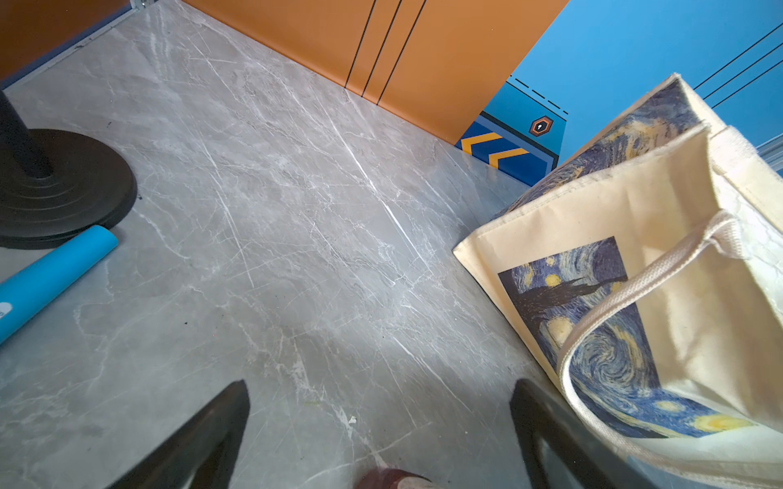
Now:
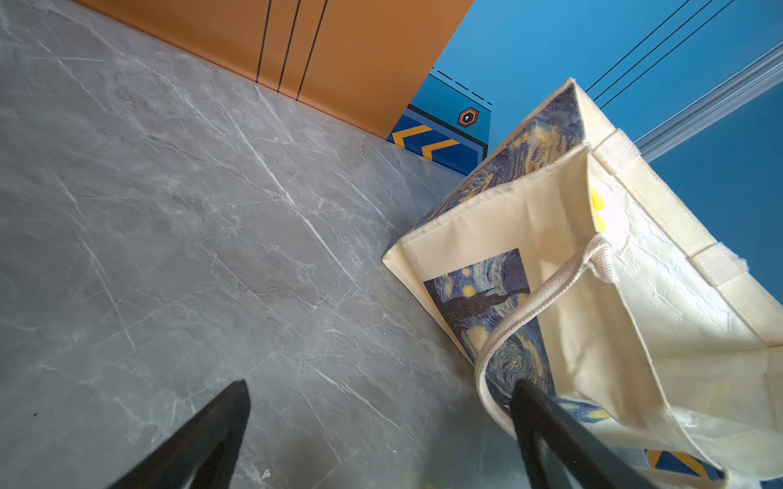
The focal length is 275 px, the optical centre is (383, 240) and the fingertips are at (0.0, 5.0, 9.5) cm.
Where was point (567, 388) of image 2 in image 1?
[677, 377]
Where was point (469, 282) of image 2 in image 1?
[553, 271]
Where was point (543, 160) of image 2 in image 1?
[648, 147]
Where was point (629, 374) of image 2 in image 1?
[759, 361]
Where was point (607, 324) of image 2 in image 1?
[731, 309]
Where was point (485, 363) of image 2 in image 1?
[569, 355]
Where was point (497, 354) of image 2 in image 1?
[583, 347]
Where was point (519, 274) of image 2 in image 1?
[615, 262]
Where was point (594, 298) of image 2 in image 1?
[714, 281]
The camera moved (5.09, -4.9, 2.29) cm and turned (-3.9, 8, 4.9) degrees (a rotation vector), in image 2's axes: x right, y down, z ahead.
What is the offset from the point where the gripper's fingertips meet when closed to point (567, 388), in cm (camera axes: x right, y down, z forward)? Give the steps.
In image 1: (677, 377)
Lens distortion: small
With the camera's turn undone = (677, 377) rotated by (3.9, -8, -4.9) degrees = (607, 319)
Disparity in y = 319 - 388 = -69 px
Pixels from centre = 319 - 240 = 79 px
Depth = (focal length * move down - pixels from centre * move ahead) / disparity = (275 * (-4.9) - 79 * 2.29) / (-69) = (-1347.5 - 180.91) / (-69) = -1528.41 / (-69) = 22.2 cm
Right of the camera: about 15.0 cm
Down from the camera: about 11.3 cm
Offset = (right, down, depth) - fingertips = (15.0, 11.3, 22.2) - (0.0, 5.0, 9.5) = (15.0, 6.3, 12.7) cm
If I closed now, would that point be between the fingertips? no
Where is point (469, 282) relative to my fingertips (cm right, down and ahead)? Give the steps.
In image 1: (553, 271)
Lens distortion: small
With the camera's turn undone = (553, 271) rotated by (3.9, -8, -4.9) degrees = (504, 239)
Disparity in y = 239 - 282 = -43 px
Pixels from centre = 239 - 240 = -1 px
Depth = (focal length * move down - pixels from centre * move ahead) / disparity = (275 * (-4.9) - (-1) * 2.29) / (-43) = (-1347.5 - (-2.29)) / (-43) = -1345.21 / (-43) = 31.3 cm
Right of the camera: about 9.8 cm
Down from the camera: about 4.6 cm
Offset = (right, down, depth) - fingertips = (9.8, 4.6, 31.3) - (0.0, 5.0, 9.5) = (9.8, -0.4, 21.8) cm
If I closed now, would that point be between the fingertips? no
